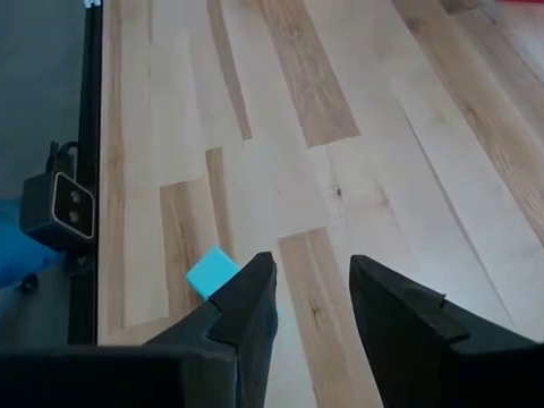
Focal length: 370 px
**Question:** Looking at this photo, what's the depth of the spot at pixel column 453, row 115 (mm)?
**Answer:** Approx. 310 mm.

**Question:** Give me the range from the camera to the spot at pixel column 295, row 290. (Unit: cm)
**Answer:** Approx. 25.9 cm.

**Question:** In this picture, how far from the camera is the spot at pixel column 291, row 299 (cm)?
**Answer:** Approx. 25.6 cm.

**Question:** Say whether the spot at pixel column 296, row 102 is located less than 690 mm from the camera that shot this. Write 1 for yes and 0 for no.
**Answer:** 1

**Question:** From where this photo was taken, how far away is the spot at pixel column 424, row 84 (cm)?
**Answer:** Approx. 33.0 cm.

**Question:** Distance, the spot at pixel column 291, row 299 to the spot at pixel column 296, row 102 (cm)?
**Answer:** Approx. 18.4 cm.

